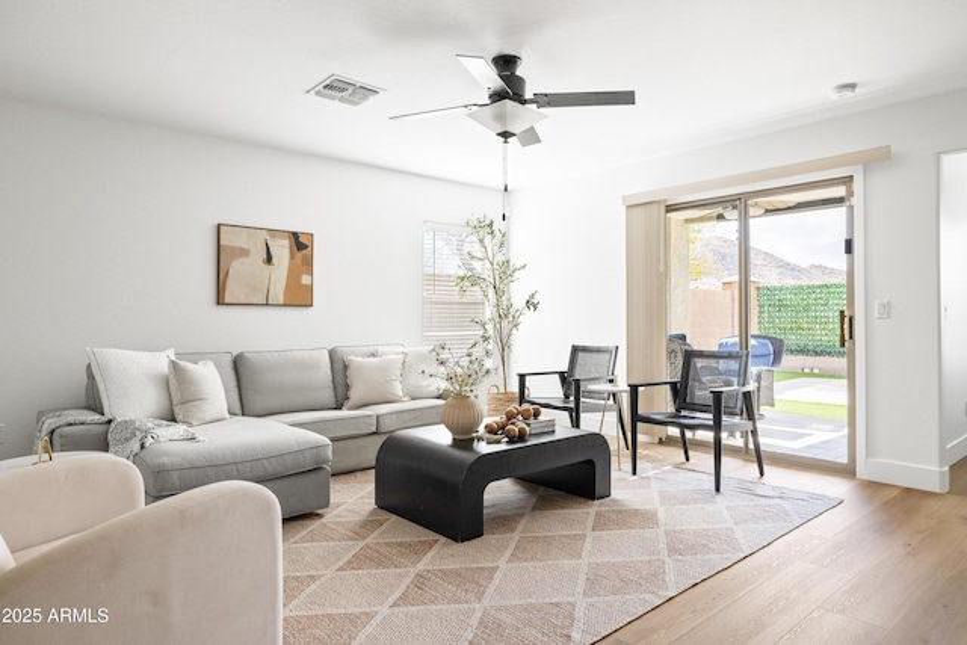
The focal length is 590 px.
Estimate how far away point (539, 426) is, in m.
3.54
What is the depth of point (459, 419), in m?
3.29
